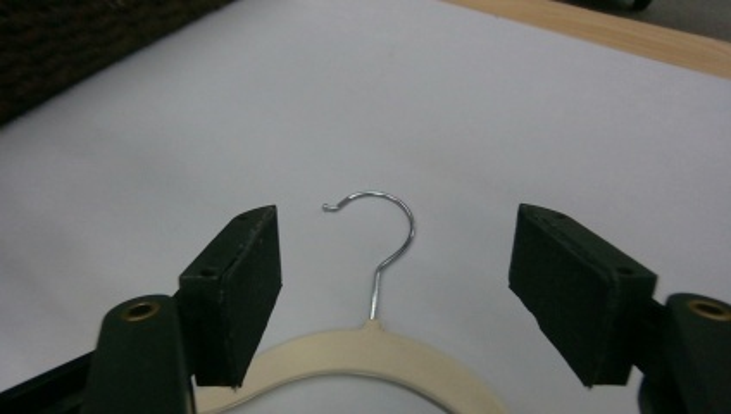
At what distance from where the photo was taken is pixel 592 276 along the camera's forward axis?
0.072 metres

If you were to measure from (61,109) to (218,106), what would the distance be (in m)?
0.122

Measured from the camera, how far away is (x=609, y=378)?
0.072m

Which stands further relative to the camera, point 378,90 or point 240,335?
point 378,90

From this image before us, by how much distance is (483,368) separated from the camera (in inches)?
6.30

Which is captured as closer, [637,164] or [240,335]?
[240,335]

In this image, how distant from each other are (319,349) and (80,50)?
29.5 cm

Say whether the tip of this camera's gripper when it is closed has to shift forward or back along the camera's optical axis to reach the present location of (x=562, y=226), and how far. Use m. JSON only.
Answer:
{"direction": "back", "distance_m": 0.026}

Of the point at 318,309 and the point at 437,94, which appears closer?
the point at 318,309

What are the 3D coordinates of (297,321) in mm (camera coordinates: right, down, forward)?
(-32, 54, 177)

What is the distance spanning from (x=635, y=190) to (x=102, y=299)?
0.292m

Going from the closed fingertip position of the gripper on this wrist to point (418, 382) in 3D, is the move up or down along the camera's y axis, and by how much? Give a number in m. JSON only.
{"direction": "down", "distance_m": 0.066}

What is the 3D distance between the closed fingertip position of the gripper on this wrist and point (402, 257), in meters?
0.084

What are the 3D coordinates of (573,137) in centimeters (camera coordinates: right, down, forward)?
(13.2, -4.4, 23.7)

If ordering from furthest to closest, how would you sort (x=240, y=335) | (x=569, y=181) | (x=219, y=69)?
(x=219, y=69) > (x=569, y=181) > (x=240, y=335)

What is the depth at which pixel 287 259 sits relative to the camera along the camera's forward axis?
19.7cm

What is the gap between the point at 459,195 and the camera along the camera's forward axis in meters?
0.215

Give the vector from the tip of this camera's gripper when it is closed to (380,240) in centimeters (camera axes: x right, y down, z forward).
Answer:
(-0.1, 1.2, 8.8)

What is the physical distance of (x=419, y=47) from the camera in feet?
1.001

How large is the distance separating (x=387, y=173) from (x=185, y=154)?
13.4 centimetres

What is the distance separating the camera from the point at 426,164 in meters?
0.230

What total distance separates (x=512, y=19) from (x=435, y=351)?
12.78 inches

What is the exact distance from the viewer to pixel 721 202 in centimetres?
20.2

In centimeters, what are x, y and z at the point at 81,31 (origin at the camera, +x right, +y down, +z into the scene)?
(-21.3, -13.2, 28.0)

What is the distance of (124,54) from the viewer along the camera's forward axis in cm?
31.3

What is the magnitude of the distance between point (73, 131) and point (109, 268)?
0.428ft

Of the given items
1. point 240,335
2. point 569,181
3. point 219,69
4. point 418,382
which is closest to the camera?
point 240,335
